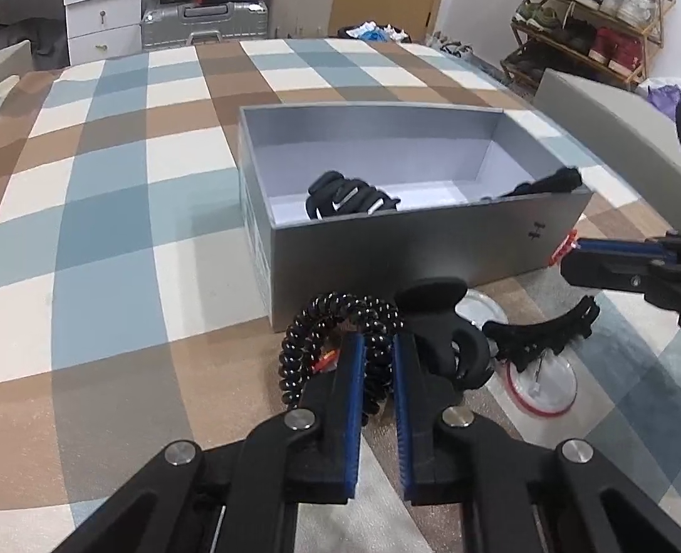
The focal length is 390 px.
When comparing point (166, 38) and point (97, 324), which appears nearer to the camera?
point (97, 324)

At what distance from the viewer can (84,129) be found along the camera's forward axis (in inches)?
10.62

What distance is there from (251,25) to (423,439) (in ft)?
4.82

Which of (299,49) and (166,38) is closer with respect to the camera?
(299,49)

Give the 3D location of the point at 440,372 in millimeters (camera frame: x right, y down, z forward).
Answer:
(36, 36, 136)

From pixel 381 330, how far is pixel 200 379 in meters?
0.08

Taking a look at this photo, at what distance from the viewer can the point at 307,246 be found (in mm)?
138

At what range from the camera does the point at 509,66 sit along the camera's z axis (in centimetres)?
144.9

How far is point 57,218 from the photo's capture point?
19.9cm

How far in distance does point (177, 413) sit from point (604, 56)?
1.61m

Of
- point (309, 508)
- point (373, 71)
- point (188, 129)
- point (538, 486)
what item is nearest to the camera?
point (538, 486)

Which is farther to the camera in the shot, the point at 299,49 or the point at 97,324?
the point at 299,49

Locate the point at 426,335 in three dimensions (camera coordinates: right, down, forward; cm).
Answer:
(3.2, 2.3, 14.2)

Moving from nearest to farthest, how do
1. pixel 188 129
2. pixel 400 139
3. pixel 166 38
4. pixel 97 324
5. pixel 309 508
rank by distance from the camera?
pixel 309 508 → pixel 97 324 → pixel 400 139 → pixel 188 129 → pixel 166 38

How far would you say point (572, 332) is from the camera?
18.4 cm

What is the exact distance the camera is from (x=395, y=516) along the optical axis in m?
0.13

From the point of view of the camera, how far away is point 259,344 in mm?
170

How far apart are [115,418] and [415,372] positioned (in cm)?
12.5

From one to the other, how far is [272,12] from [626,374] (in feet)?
5.45

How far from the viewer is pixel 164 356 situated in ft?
0.52

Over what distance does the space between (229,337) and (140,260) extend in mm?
71

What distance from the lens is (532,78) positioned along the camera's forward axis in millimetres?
1343

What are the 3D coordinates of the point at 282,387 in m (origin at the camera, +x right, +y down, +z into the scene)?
(-0.023, 0.043, 0.143)
